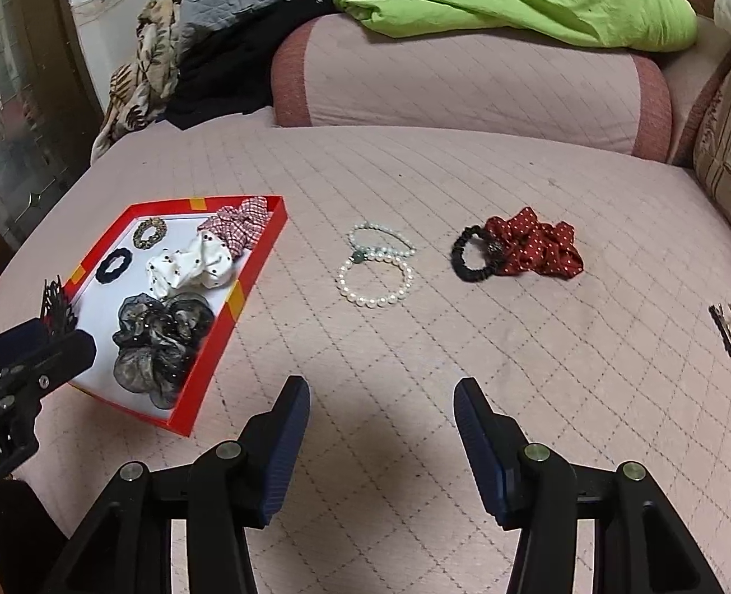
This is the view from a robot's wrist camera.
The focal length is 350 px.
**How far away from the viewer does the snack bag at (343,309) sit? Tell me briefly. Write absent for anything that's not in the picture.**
absent

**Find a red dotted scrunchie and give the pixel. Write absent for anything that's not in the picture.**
(531,244)

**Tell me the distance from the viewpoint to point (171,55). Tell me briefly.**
About 0.592 meters.

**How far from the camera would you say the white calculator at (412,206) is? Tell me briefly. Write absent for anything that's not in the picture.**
absent

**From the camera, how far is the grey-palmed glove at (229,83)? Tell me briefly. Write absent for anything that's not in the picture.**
absent

